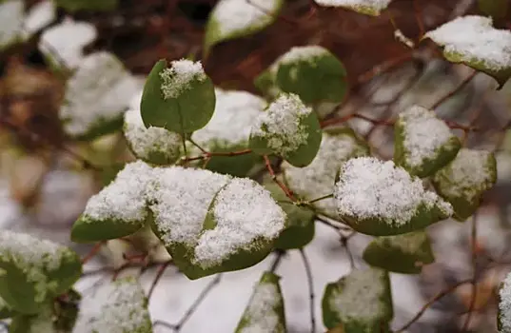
the snow-covered leaf at (213, 220) real width: 3.6 cm
camera range to the snow-covered leaf at (213, 220): 29.9 cm
